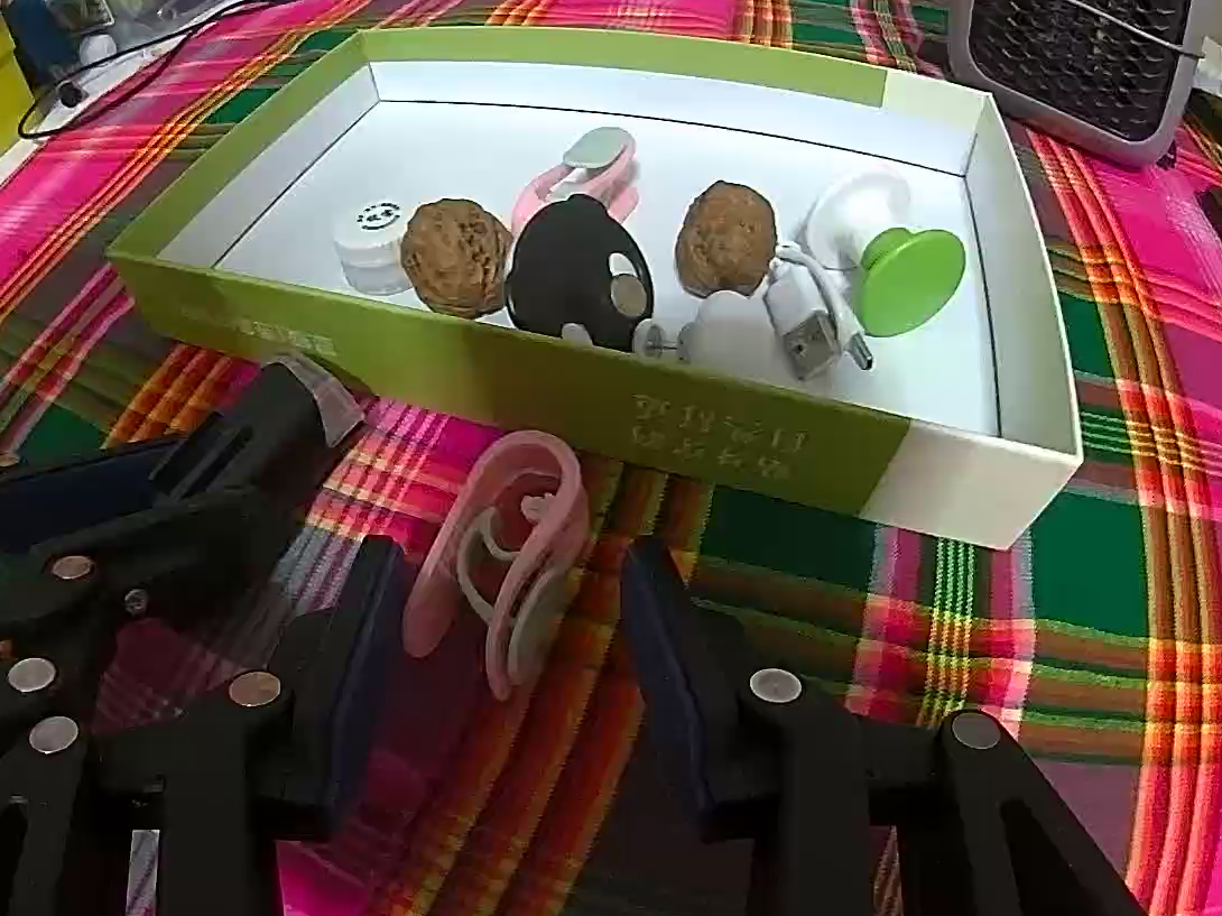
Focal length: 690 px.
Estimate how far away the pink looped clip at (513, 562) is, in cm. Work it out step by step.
Real span ≈ 2.7 cm
Edges: (439, 531), (572, 588)
Apparent span = √((572 - 439)² + (588 - 531)²) = 145 px
Distance = focal length · real span / apparent span = 690 · 2.7 / 145 = 12.8 cm
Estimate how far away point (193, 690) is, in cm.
12.3
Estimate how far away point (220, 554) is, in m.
0.12
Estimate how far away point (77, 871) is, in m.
0.05
